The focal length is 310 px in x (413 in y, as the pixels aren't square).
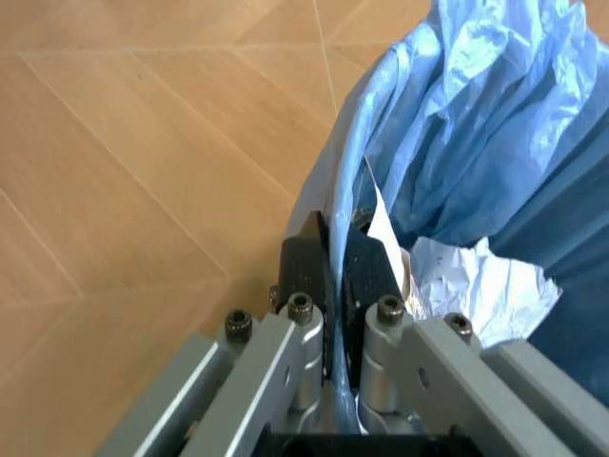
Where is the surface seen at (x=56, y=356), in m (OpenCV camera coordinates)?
(-0.297, 0.114, 0.370)

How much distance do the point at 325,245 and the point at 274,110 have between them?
466mm

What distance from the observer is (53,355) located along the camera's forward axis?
371 mm

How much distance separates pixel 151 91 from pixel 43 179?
19.7cm

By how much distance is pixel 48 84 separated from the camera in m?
0.54

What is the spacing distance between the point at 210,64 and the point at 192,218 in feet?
0.85

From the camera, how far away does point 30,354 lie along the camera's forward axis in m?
0.37

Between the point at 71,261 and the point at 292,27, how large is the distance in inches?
20.07

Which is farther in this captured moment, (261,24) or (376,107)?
(261,24)

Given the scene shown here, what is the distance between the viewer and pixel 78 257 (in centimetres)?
42.1

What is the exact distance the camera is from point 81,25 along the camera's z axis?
24.12 inches

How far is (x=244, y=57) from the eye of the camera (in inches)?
23.58

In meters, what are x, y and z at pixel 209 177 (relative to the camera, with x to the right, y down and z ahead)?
(-0.145, -0.062, 0.484)

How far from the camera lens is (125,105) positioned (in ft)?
1.75

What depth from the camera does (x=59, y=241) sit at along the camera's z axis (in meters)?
0.43

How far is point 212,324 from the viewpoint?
0.40m

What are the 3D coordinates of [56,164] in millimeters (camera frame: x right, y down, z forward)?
(-385, -78, 480)

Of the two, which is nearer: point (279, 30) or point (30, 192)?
point (30, 192)

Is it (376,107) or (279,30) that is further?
(279,30)

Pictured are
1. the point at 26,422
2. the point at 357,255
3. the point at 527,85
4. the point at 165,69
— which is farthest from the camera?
the point at 165,69

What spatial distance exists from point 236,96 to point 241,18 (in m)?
0.18

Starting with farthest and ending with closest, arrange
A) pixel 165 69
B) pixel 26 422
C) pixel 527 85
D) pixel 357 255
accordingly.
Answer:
pixel 165 69 → pixel 26 422 → pixel 527 85 → pixel 357 255

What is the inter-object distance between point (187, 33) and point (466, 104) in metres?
0.61
